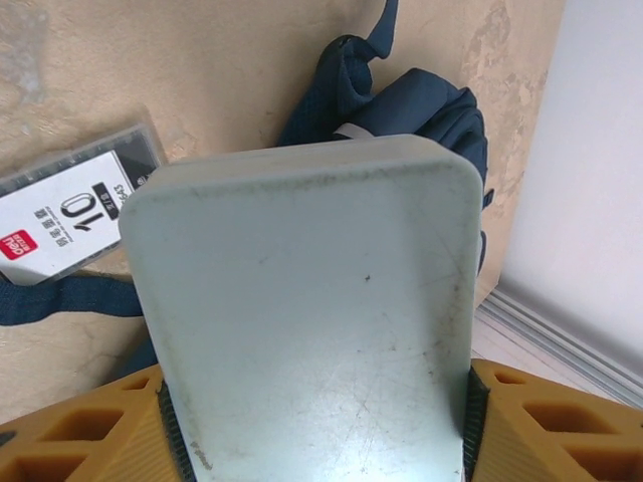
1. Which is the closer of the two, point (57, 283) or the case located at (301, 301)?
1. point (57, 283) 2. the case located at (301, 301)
2.
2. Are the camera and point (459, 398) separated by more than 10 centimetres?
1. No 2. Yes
1.
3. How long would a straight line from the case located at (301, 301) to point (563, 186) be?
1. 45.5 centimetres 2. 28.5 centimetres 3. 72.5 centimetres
3.
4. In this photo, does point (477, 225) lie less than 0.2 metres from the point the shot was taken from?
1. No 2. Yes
2.
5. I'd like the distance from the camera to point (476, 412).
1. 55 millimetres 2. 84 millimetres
2.
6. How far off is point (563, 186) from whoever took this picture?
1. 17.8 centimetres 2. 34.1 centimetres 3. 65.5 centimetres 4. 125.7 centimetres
3.
